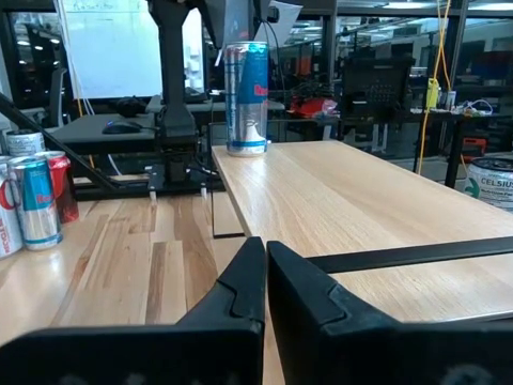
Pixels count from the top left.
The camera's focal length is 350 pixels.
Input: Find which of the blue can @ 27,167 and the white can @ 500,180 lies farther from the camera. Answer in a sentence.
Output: As for the blue can @ 27,167 and the white can @ 500,180, the farther away is the blue can.
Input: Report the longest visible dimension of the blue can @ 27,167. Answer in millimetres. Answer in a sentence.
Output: The overall length of the blue can @ 27,167 works out to 140 mm.
